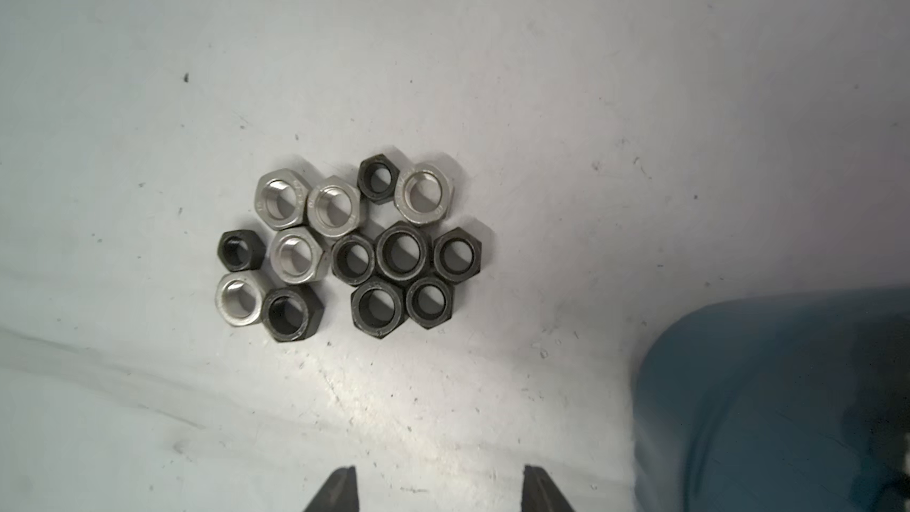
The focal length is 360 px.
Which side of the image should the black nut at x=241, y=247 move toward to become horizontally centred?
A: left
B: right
B
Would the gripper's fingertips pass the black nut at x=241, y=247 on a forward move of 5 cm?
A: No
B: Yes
A
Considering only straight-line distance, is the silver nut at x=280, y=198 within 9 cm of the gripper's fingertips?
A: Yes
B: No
B
